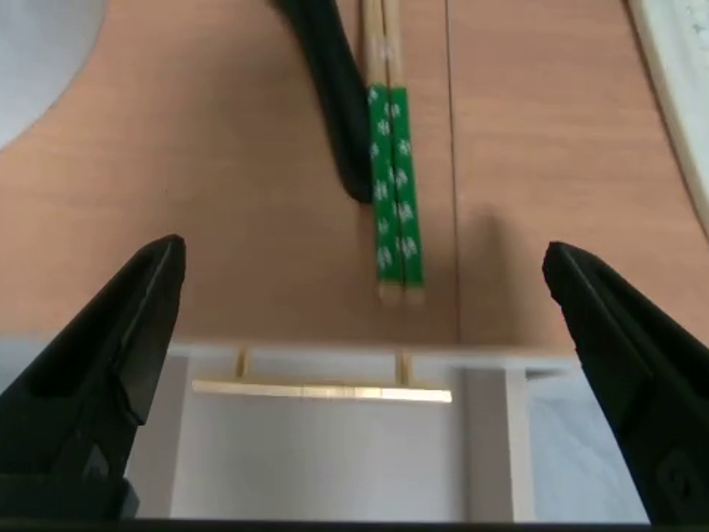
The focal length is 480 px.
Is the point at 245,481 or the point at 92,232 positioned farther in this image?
the point at 245,481

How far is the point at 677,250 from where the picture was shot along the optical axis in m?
0.209

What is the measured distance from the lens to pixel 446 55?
0.231 m

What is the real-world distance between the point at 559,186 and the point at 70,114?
0.216 metres

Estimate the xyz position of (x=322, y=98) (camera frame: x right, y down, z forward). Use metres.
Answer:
(-0.014, -0.072, 0.206)

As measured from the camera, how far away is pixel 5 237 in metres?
0.188

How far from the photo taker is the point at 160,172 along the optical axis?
0.659ft

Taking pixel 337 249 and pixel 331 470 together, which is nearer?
pixel 337 249

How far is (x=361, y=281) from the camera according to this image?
0.197m

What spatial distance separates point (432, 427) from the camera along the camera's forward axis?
1.885ft

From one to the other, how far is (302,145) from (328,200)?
2.8cm

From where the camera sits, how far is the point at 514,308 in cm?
20.0

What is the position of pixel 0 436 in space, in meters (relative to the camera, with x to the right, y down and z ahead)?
(-0.051, 0.025, 0.067)

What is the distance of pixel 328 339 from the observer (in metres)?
0.191

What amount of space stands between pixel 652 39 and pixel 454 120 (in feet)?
0.337

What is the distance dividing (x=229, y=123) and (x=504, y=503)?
0.409 m

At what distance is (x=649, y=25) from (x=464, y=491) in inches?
18.84

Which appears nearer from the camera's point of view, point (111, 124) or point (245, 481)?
point (111, 124)

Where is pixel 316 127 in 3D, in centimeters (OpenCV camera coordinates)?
(-1.7, -6.1, 21.2)

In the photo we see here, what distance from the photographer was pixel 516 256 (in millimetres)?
204

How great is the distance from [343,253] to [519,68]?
126 millimetres
